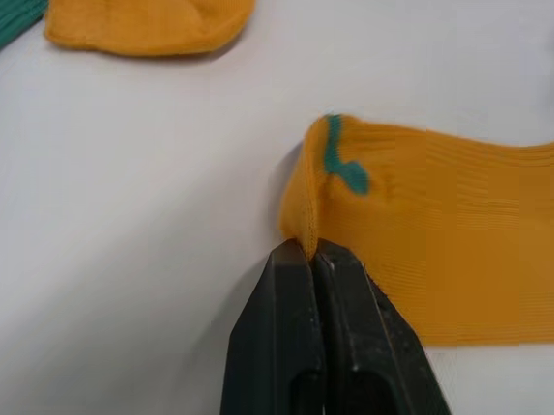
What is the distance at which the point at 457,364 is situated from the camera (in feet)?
0.323

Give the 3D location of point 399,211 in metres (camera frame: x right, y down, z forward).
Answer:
(0.035, 0.001, 0.111)

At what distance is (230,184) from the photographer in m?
0.112

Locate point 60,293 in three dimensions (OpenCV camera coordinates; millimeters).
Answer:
(-51, 20, 88)

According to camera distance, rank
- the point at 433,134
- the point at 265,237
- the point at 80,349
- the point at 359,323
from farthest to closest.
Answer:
the point at 433,134 → the point at 265,237 → the point at 80,349 → the point at 359,323

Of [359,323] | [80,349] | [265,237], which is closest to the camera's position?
[359,323]

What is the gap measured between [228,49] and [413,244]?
3.85 inches

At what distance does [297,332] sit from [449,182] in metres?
0.083

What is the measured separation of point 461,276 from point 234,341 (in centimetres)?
7.3

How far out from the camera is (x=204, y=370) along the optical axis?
0.087m

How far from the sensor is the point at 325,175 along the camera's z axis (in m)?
0.111

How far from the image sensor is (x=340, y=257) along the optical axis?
0.080 metres

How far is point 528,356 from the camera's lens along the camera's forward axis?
103 mm

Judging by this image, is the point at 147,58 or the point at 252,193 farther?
the point at 147,58

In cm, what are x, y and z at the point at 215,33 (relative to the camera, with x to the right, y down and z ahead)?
(-2.2, -6.2, 13.5)

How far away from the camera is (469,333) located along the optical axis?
101 mm

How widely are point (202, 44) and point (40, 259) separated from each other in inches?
3.41

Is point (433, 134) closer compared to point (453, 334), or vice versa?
point (453, 334)

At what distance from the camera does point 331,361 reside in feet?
0.201

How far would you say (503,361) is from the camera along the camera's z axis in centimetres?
10.1

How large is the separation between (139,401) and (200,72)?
0.105 meters

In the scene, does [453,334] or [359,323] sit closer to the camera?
[359,323]

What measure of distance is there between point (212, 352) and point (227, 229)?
33mm
